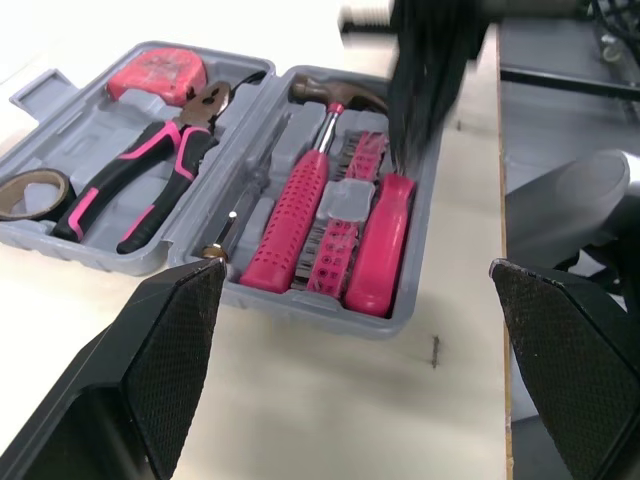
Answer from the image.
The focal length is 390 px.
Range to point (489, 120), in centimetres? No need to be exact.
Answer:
30 cm
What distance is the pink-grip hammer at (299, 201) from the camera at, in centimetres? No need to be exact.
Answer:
22 cm
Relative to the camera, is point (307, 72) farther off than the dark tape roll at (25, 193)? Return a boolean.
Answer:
true
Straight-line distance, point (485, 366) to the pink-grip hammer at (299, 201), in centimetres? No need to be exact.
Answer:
12 cm
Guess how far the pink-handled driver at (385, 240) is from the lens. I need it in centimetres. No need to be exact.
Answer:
20 cm
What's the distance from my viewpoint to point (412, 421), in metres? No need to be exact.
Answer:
0.16 m
